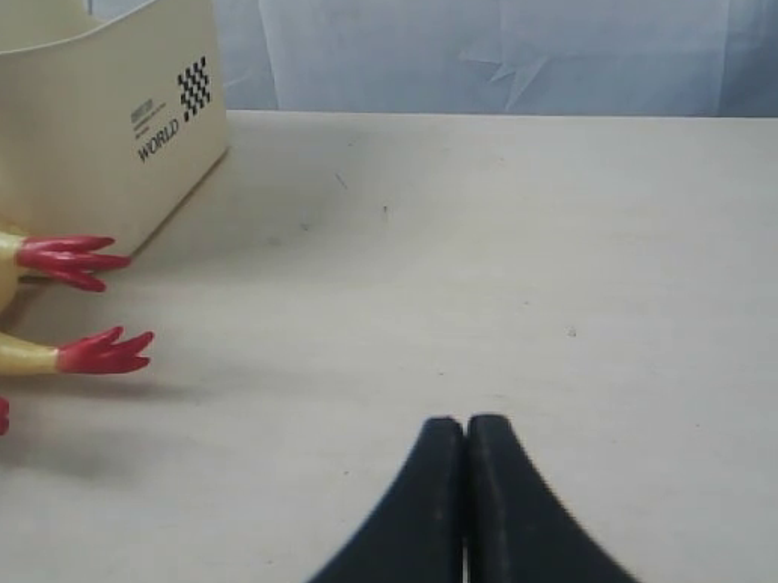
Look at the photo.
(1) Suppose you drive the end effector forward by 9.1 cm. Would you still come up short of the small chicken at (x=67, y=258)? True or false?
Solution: True
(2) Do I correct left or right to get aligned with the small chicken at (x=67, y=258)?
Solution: Left
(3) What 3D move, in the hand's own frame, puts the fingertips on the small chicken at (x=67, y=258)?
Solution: Left: 17.9 cm, then down: 4.0 cm, then forward: 22.1 cm
